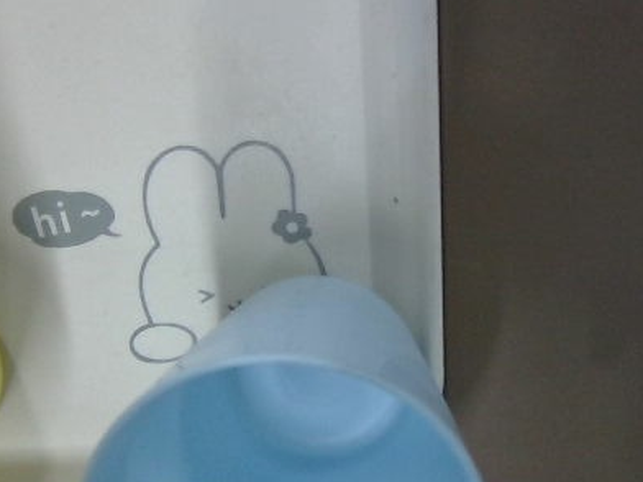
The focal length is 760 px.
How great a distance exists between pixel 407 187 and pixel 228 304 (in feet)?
0.20

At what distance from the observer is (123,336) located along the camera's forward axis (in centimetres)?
22.2

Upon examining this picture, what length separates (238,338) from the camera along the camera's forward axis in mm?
157

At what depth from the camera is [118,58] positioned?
0.20 metres

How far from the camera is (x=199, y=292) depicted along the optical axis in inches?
8.54

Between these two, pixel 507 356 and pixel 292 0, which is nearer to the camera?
pixel 292 0

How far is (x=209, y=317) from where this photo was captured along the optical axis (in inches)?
8.61

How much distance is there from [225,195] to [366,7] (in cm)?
6.3

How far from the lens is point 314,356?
14.1 centimetres

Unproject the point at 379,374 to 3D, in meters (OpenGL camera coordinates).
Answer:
(0.011, -0.024, -0.139)

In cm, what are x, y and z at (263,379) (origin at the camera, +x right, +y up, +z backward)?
(-1.7, -4.0, -21.9)

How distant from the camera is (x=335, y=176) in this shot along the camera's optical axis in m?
0.20

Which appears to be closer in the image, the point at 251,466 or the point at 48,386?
the point at 251,466

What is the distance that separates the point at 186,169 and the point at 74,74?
38mm

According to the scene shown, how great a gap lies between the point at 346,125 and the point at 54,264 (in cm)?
9.1

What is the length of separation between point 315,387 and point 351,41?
9.7 centimetres

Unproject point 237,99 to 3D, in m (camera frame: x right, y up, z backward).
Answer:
(-0.022, 0.038, -0.202)

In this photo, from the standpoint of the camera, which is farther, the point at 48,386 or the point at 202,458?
the point at 48,386

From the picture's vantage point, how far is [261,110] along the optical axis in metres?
0.20

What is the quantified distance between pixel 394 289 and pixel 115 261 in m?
0.08

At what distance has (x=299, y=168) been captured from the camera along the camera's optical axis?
205mm
